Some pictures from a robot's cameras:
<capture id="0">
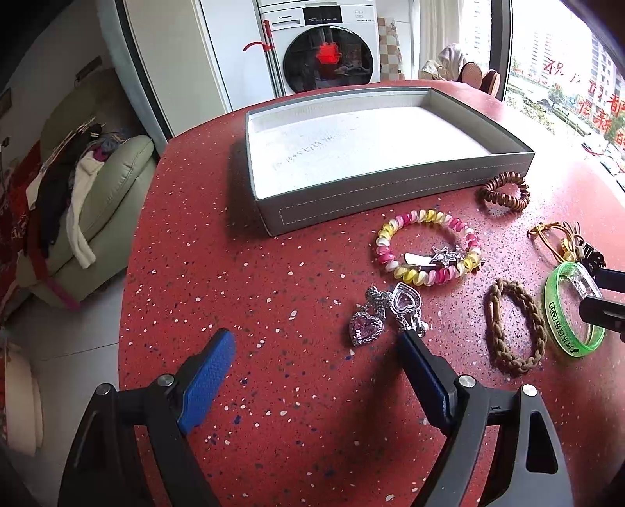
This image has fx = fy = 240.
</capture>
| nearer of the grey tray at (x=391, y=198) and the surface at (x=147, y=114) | the grey tray at (x=391, y=198) |
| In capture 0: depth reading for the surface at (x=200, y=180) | 0.247 m |
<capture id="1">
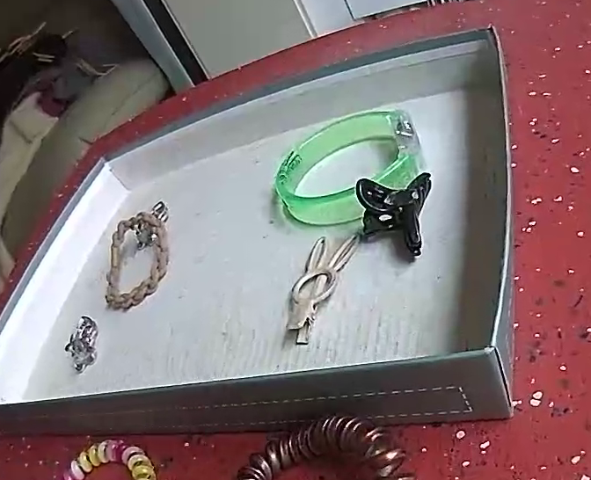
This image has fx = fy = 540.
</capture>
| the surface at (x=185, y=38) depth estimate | 1.121 m |
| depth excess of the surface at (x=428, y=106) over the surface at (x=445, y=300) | 0.106 m |
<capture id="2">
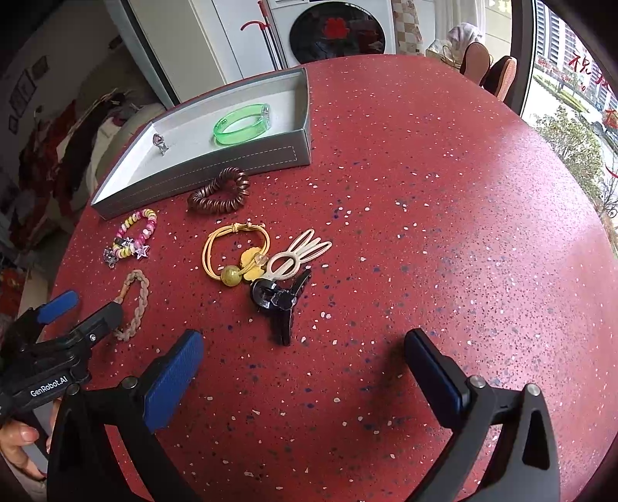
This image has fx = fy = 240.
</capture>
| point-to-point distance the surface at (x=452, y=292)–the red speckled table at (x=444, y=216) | 0.056 m |
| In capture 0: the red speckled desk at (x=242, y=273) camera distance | 0.162 m |
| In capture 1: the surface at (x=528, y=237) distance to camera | 0.193 m |
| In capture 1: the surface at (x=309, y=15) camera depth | 1.050 m |
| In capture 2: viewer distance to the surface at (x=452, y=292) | 0.119 m |
